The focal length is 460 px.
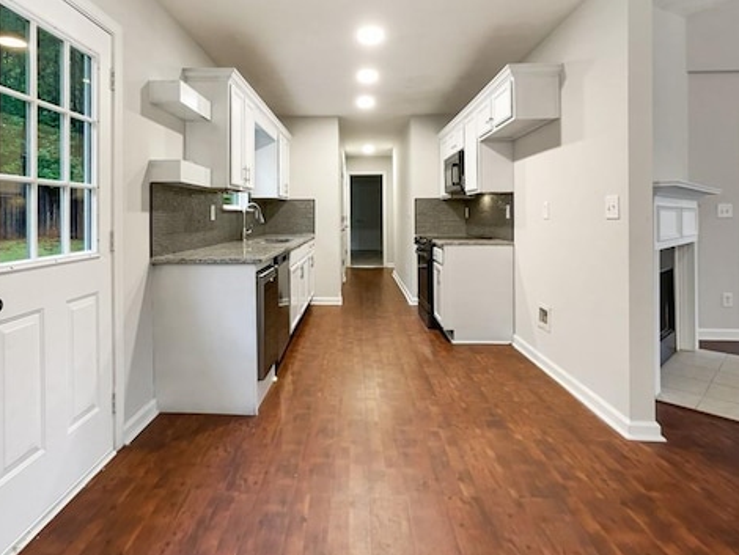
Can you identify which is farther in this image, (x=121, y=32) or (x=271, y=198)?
(x=271, y=198)

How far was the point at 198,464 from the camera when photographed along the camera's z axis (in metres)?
2.12

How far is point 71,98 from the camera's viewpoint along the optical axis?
184cm

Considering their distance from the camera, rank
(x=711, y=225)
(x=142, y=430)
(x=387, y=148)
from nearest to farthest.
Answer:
(x=142, y=430) → (x=711, y=225) → (x=387, y=148)

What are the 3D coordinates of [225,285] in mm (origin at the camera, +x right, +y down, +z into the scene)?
(-835, 43, 2609)

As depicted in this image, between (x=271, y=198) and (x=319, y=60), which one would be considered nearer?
(x=319, y=60)

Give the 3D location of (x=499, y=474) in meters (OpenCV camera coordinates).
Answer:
(0.56, 0.86, 2.10)

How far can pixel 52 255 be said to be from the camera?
1.73m

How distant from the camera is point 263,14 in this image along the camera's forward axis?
295cm

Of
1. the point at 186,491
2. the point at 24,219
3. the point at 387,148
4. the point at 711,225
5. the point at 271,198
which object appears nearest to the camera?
the point at 24,219

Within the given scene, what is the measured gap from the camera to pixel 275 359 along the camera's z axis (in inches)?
123

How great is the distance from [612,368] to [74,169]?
2.89 meters

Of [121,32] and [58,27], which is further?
[121,32]

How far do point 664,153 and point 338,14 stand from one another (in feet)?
8.96

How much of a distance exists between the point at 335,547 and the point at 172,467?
92 centimetres

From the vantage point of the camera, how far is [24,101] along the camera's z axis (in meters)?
1.56

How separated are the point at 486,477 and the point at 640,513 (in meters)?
0.57

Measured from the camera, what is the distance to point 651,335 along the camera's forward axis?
100 inches

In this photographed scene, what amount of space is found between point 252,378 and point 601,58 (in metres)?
2.71

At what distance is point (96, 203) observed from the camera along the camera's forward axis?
2.02 m

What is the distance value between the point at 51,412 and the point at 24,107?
114 cm

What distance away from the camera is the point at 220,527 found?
1.69m

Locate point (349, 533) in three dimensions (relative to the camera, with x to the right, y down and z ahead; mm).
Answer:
(-76, 914, 1676)
